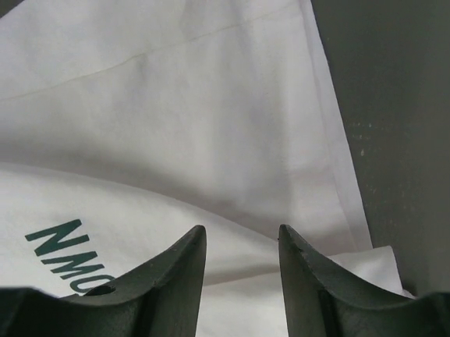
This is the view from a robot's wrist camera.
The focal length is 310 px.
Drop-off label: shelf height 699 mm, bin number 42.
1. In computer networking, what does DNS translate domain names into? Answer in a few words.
IP addresses
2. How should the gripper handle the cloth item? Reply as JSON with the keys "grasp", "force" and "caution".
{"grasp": "pinch a raised fold or a free edge", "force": "gentle but firm enough to stop it slipping", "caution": "lift slowly so the layers do not bunch up"}
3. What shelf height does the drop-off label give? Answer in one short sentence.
The label gives a shelf height of 699 mm.
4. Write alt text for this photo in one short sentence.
Black gripper fingers reach over a loosely folded piece of printed fabric lying on a dark surface.
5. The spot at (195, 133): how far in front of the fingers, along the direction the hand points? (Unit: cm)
5.3 centimeters.
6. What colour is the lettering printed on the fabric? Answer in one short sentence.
The lettering is dark green.
